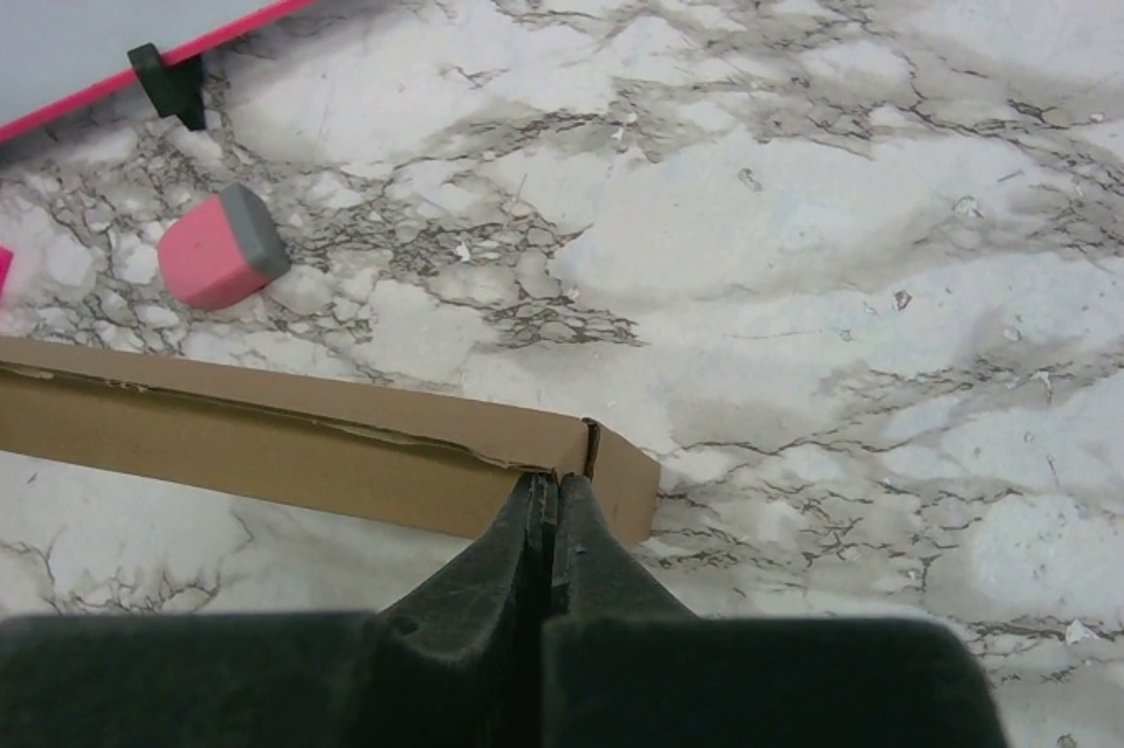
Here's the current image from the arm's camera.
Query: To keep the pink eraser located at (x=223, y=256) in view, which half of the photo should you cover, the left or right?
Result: right
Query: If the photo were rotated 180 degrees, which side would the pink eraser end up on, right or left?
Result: right
